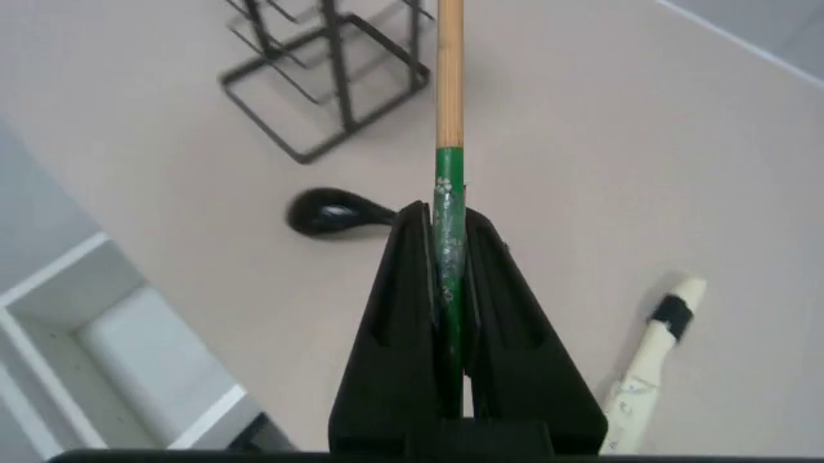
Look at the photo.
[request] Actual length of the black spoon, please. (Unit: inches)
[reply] 2.6 inches end to end.
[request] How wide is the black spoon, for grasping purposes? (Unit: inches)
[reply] About 1.2 inches, judging by the image.
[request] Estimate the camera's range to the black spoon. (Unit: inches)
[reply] 12.2 inches.
